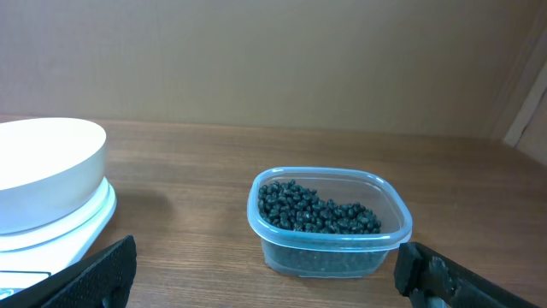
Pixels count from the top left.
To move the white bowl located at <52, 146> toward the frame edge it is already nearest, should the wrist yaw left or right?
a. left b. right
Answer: b
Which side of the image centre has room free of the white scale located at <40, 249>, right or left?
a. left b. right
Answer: b
